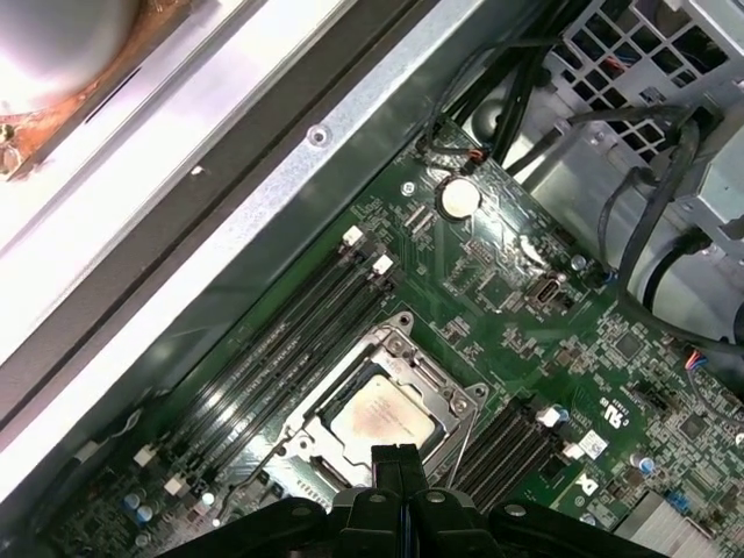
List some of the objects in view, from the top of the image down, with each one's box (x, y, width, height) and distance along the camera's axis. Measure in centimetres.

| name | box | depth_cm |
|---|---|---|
| black cable | [421, 38, 139, 118] | 20.2 |
| black cable | [507, 106, 182, 70] | 21.2 |
| black cable | [617, 120, 127, 236] | 17.8 |
| green motherboard | [45, 145, 699, 413] | 25.0 |
| black cable | [598, 167, 58, 106] | 26.7 |
| black cable | [642, 228, 69, 84] | 25.9 |
| black RAM slot | [191, 277, 178, 190] | 23.9 |
| black RAM slot | [210, 291, 174, 180] | 24.1 |
| silver CPU processor | [282, 312, 206, 174] | 23.6 |
| black cable | [686, 367, 58, 62] | 23.9 |
| black RAM slot | [455, 399, 104, 114] | 24.3 |
| silver heatsink | [615, 493, 105, 65] | 24.0 |

